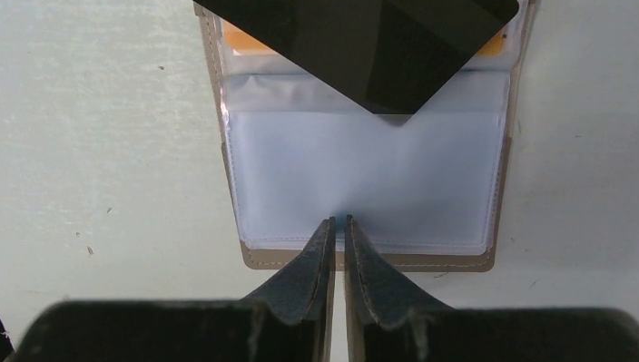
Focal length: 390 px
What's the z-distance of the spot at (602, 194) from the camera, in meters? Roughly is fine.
~0.14 m
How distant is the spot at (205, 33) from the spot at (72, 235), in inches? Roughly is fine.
~4 in
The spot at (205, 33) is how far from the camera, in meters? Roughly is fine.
~0.13 m
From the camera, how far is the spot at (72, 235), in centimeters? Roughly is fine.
~17 cm
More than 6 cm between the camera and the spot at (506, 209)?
yes
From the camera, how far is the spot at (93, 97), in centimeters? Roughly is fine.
~15 cm
